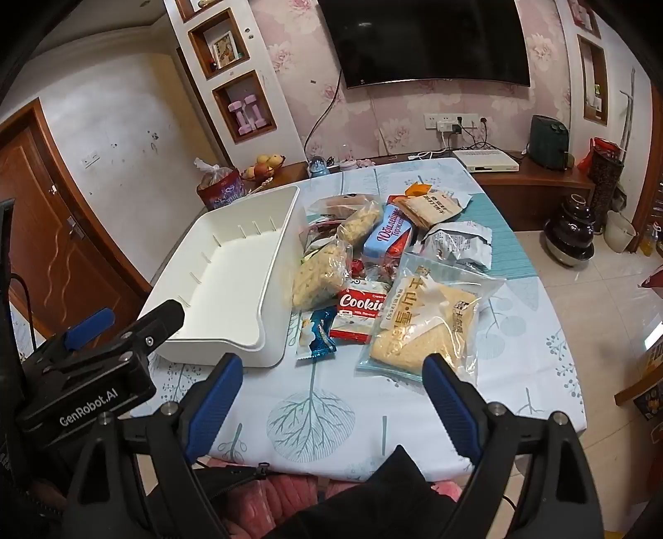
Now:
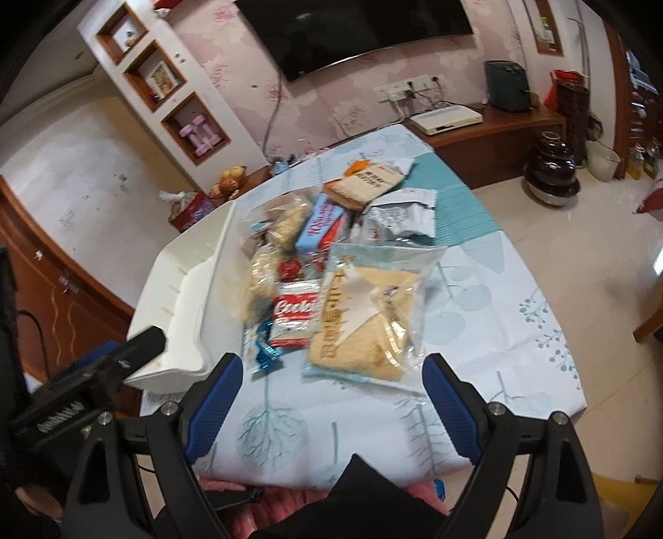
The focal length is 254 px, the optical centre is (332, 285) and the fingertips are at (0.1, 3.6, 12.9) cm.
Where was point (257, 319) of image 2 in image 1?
[309, 306]
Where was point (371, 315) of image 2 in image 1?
[437, 324]
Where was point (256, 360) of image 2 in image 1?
[309, 346]
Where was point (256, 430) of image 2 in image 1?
[295, 417]
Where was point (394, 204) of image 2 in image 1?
[459, 232]
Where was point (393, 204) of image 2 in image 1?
[458, 232]
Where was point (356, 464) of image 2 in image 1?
[397, 456]
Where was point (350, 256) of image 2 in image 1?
[426, 268]
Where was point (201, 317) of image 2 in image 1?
[264, 292]
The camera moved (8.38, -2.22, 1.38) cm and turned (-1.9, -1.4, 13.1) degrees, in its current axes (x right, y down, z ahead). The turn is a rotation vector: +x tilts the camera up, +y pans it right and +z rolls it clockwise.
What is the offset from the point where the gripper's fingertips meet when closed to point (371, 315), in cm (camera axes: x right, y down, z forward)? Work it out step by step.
Same point in image 1: (437, 324)
Lens distortion: too large to triangulate
Estimated depth ~ 22.6 cm
Right of the camera = (x - centre x) * depth / focal length = (371 - 332) * 22.6 / 254 = 3.5 cm
Down from the camera = (y - centre y) * depth / focal length = (315 - 285) * 22.6 / 254 = 2.7 cm
Offset = (right, down, depth) - fingertips = (3.5, 2.7, 22.6) - (0.1, 3.6, 12.9) = (3.4, -0.9, 9.7) cm
Would closing now pinch that exact spot? no
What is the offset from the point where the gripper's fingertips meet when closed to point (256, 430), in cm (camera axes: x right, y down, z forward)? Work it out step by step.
Same point in image 1: (295, 417)
Lens distortion: too large to triangulate
Estimated depth ~ 24.2 cm
Right of the camera ~ -8.5 cm
Down from the camera ~ 16.3 cm
Offset = (right, down, depth) - fingertips = (-8.5, 16.3, 24.2) - (0.1, 3.6, 12.9) = (-8.6, 12.7, 11.3) cm
Would closing now pinch that exact spot? no
